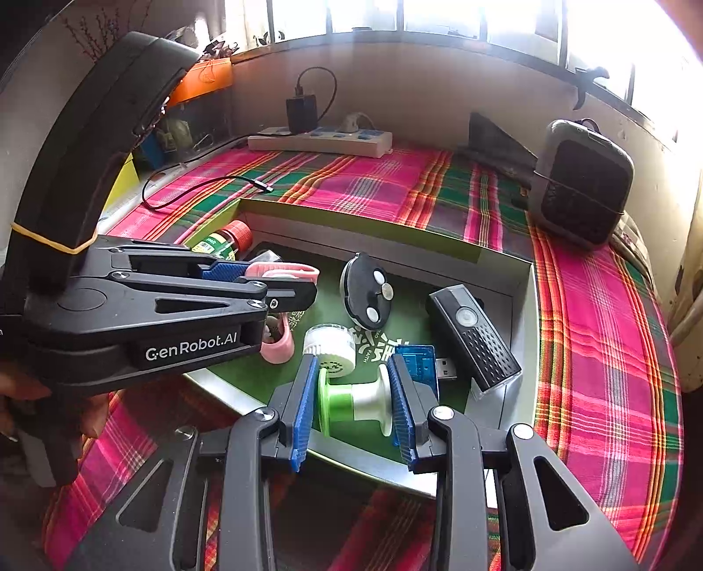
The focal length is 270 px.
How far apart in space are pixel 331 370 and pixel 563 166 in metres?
0.286

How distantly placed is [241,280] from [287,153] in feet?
1.206

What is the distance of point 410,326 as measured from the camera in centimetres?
16.4

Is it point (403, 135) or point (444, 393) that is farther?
point (403, 135)

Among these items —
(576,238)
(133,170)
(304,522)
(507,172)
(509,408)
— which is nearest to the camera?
(304,522)

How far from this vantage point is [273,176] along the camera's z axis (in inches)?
13.07

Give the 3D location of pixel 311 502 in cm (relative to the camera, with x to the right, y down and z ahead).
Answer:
(-1.8, 9.9, 10.1)

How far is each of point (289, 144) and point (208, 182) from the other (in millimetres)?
153

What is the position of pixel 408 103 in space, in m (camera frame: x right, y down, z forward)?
(0.101, -0.330, 0.373)

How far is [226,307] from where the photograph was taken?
86 mm

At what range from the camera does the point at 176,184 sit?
356 mm

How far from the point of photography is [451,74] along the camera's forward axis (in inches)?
12.01

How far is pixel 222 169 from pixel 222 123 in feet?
0.838

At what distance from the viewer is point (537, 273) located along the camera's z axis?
199 millimetres

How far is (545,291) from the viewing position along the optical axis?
7.23 inches

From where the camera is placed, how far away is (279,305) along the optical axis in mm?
131

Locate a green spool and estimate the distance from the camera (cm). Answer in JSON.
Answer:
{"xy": [354, 406], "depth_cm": 10.8}

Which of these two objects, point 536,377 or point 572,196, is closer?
point 536,377
